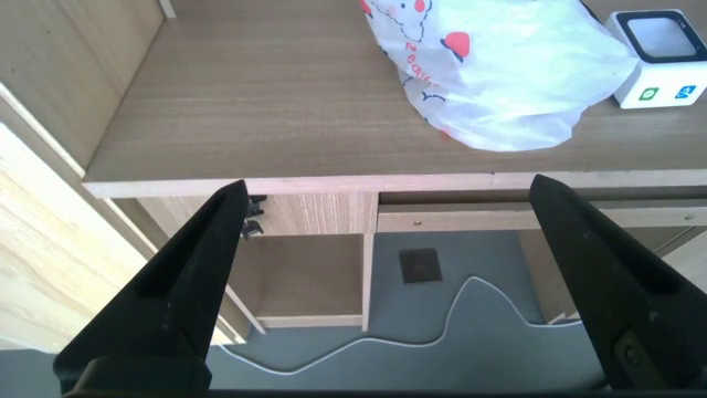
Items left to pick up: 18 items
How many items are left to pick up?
There are 18 items left to pick up.
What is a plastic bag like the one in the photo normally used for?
Carrying or holding items
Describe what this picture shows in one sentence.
Two black gripper fingers point toward a wooden desk with a white patterned plastic bag and a small white device on top, and a white cable runs along the grey floor below.
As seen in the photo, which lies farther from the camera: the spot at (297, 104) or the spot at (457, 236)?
The spot at (457, 236) is further.
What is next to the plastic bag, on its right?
A white device with a dark-framed top
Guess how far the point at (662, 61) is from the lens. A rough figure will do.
Around 41 centimetres.
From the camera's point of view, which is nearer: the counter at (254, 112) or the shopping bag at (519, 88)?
The shopping bag is closer to the camera.
